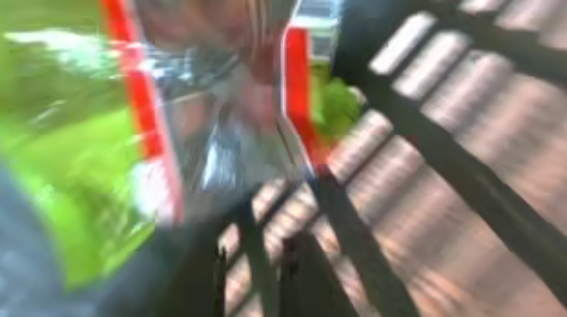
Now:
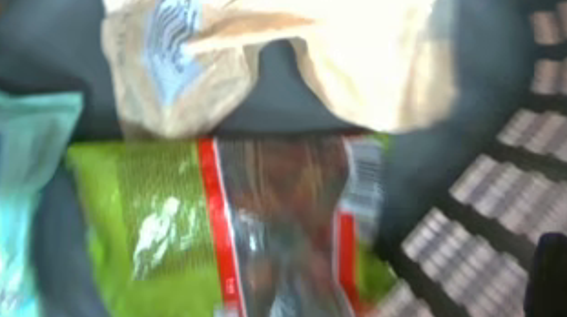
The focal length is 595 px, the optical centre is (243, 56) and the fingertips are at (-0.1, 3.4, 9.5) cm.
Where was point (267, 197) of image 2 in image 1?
[188, 15]
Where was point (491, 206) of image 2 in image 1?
out of view
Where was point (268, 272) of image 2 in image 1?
[198, 111]
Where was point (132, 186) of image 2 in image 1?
[7, 13]
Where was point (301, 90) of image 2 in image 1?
out of view
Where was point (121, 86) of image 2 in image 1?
out of view
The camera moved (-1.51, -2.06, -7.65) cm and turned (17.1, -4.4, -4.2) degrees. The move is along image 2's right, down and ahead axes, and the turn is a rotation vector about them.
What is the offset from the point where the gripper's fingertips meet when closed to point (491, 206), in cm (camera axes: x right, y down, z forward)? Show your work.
Match in image 1: out of view, so can't triangulate
Estimated depth ~ 25.9 cm
Right of the camera = (x - centre x) * depth / focal length = (491 - 243) * 25.9 / 595 = 10.8 cm
Down from the camera = (y - centre y) * depth / focal length = (206 - 56) * 25.9 / 595 = 6.5 cm
From the fingertips = (right, down, depth) - fingertips = (10.8, 6.5, 25.9) - (-0.1, 3.4, 9.5) = (10.9, 3.1, 16.4) cm
Would closing now pinch that exact spot? no
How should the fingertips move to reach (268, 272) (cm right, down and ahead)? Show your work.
Match in image 1: (198, 111)
Lens distortion: small
With the camera's turn undone = (198, 111) rotated by (-17.1, 4.4, 4.2) degrees = (231, 298)
Parallax in x = 231 - 268 = -37 px
Pixels from centre = 231 - 243 = -12 px
Depth = (focal length * move right - pixels from centre * move ahead) / parallax = (595 * (-1.51) - (-12) * (-7.65)) / (-37) = (-898.45 - 91.8) / (-37) = -990.25 / (-37) = 26.8 cm
Right of the camera = (x - centre x) * depth / focal length = (268 - 243) * 26.8 / 595 = 1.1 cm
Down from the camera = (y - centre y) * depth / focal length = (272 - 56) * 26.8 / 595 = 9.7 cm
From the fingertips = (right, down, depth) - fingertips = (1.1, 9.7, 26.8) - (-0.1, 3.4, 9.5) = (1.2, 6.3, 17.3) cm
Would closing now pinch that exact spot? no
